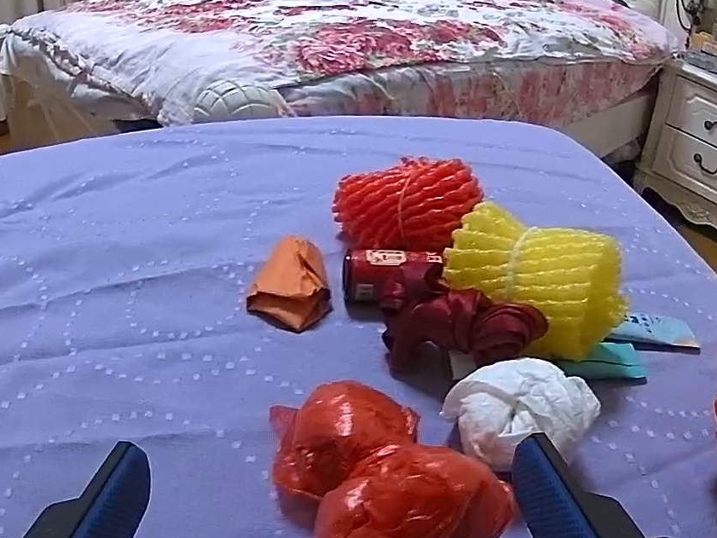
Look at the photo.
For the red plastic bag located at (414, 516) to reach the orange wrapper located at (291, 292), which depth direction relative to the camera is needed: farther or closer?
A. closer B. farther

B.

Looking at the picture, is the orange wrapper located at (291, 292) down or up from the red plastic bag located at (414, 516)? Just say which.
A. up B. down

A.

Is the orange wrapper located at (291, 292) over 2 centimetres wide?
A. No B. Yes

B.

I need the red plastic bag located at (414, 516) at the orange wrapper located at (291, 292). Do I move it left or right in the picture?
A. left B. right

A.

